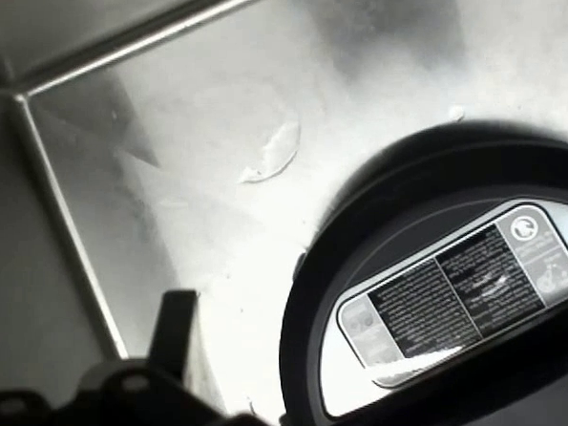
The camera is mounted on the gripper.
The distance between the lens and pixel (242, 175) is 0.386 m.
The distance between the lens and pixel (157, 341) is 0.131 m.
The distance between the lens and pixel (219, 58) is 0.377 m.
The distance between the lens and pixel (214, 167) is 0.388 m.
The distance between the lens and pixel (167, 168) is 0.392 m.
